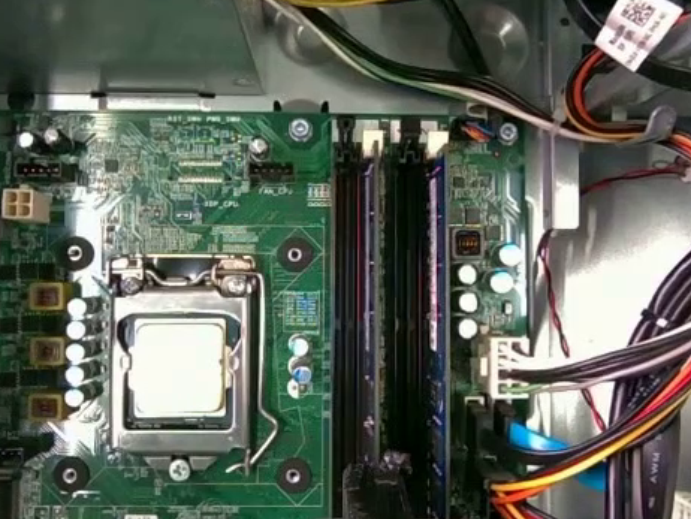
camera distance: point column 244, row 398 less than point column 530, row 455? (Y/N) N
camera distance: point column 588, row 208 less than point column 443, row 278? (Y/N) N
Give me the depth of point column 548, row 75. 21.7 cm
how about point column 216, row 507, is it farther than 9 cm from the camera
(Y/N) Y
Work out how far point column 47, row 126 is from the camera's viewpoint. 20.2 cm
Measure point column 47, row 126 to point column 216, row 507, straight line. 14.3 cm
